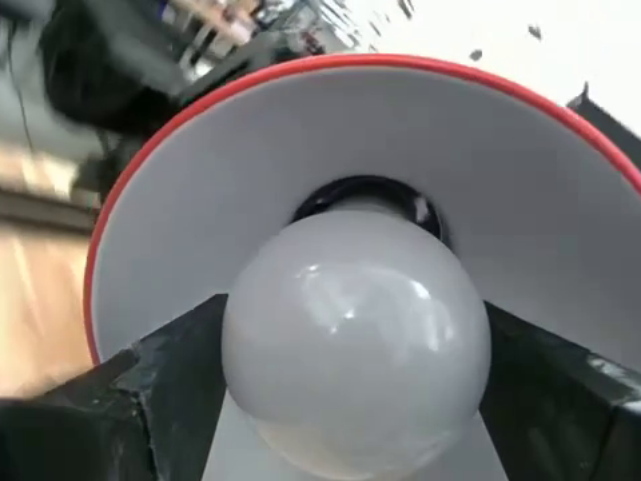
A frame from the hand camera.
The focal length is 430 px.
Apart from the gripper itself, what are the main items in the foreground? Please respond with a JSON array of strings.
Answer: ["white round light bulb", "lamp shade with a pale interior and red rim", "black ring-shaped socket"]
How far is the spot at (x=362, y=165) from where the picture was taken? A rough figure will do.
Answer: 11 centimeters
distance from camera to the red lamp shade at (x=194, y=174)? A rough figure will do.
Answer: 11 centimeters
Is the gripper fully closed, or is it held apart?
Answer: Held apart
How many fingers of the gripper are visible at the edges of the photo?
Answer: Two gripper fingers are visible.
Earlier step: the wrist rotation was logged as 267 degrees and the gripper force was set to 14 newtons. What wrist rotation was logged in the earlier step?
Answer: 267 degrees
